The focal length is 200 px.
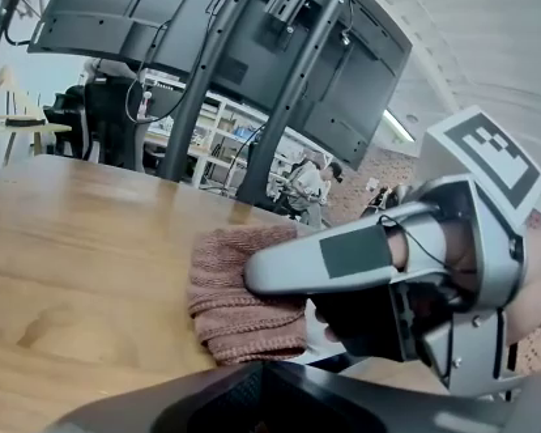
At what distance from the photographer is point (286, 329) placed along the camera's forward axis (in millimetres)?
99

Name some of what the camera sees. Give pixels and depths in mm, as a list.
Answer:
- cloth (231,300): 104 mm

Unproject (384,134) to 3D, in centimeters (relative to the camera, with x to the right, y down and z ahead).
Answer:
(215.9, -163.6, 354.3)

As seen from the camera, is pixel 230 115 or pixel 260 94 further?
pixel 230 115

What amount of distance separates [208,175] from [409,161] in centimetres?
361.9

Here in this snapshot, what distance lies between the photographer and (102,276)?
0.12 meters

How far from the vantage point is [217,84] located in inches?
18.91

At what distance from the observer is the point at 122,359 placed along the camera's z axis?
0.07m

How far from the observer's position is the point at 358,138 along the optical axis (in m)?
0.72

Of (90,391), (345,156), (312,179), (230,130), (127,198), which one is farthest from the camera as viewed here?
(230,130)

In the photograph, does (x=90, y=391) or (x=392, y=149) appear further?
(x=392, y=149)

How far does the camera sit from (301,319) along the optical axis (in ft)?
0.34

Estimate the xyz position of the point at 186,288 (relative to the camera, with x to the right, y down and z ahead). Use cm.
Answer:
(-7.2, 6.0, 15.1)

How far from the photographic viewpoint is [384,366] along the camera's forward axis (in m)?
0.15

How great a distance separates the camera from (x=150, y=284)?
0.14m

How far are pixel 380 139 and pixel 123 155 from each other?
13.766 feet

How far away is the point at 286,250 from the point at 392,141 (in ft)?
14.92

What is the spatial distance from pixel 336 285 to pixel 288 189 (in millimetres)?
2586
